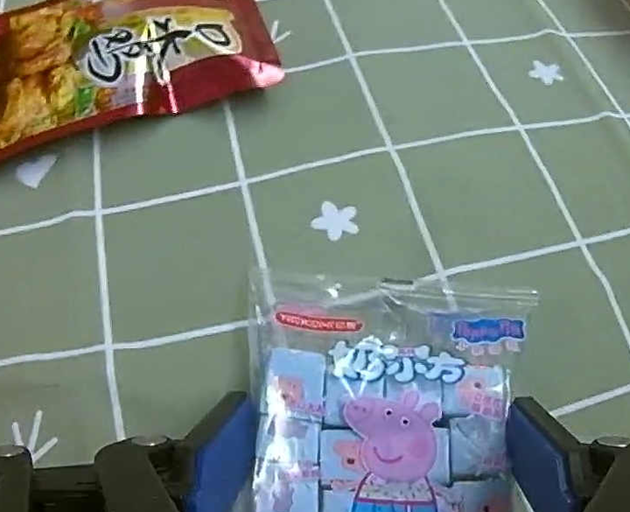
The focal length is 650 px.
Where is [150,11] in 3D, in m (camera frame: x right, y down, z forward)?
(-0.064, -0.092, 0.233)

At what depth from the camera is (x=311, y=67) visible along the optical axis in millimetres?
239

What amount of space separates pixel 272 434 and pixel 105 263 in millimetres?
85

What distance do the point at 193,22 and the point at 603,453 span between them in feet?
0.65

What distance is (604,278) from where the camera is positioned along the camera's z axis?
0.19 m

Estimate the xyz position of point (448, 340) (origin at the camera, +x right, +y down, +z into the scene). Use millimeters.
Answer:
(31, 20, 150)

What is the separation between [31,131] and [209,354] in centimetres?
10.2

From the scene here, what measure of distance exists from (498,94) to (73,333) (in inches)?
6.62

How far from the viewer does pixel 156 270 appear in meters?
0.19

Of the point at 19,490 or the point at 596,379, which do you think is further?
the point at 596,379

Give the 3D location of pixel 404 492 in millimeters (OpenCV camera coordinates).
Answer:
(18, 49, 129)

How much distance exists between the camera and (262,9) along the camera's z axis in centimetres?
25.9

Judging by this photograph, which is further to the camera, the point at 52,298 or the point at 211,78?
the point at 211,78

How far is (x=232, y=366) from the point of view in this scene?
17.3 cm

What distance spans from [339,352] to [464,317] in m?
0.03

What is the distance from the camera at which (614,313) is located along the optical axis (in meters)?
0.18

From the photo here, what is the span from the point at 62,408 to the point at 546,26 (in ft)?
0.77

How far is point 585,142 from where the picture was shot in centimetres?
21.9

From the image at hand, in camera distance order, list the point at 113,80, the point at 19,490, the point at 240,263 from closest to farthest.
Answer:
the point at 19,490 → the point at 240,263 → the point at 113,80

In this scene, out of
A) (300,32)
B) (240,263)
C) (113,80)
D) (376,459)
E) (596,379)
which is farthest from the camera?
(300,32)

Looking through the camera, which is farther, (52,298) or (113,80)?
(113,80)

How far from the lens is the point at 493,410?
0.14 metres

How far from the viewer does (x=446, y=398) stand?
0.455 ft
